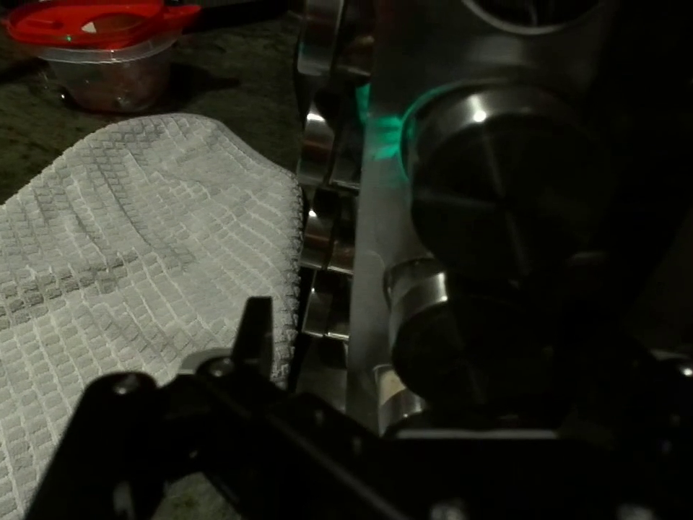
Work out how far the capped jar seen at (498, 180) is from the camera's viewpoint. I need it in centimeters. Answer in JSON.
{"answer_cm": 11.9}
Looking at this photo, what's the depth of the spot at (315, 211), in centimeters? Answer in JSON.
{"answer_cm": 27.3}
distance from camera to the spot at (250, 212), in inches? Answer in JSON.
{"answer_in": 19.0}
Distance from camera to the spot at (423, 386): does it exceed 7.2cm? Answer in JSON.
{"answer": true}
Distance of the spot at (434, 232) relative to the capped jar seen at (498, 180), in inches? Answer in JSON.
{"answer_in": 0.7}
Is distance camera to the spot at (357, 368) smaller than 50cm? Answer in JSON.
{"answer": true}
